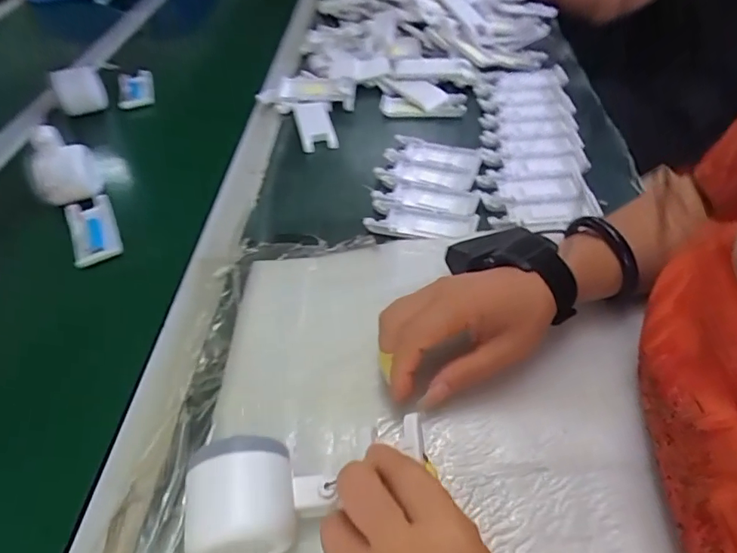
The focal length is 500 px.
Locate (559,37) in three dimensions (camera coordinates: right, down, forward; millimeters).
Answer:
(296, -372, 782)

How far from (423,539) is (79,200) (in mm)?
520

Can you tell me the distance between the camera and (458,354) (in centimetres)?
32.7

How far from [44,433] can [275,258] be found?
1.533ft

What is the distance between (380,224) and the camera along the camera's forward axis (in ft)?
1.600

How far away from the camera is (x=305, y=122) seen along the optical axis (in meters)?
0.628

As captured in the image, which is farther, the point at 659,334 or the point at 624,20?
the point at 624,20

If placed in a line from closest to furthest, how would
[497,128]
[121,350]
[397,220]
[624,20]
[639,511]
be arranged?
1. [639,511]
2. [397,220]
3. [497,128]
4. [121,350]
5. [624,20]

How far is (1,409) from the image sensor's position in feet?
2.161

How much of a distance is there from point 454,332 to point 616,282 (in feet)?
0.472

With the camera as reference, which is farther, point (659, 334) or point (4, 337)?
point (4, 337)

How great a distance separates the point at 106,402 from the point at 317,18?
65.7cm

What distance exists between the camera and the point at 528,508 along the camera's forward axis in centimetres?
30.0

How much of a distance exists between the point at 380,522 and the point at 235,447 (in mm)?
95

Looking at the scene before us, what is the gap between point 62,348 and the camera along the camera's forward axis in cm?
65.4

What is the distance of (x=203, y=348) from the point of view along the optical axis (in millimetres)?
396

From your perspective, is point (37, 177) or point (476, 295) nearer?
point (476, 295)

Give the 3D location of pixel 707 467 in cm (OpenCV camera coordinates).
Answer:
(16.8, 9.5, 24.9)

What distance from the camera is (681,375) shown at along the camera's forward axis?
285mm

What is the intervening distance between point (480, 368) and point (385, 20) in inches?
23.56

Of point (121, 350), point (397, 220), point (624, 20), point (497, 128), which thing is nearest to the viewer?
point (397, 220)

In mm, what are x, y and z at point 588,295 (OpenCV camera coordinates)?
(167, 15, 380)

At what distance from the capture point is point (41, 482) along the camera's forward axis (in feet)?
2.259
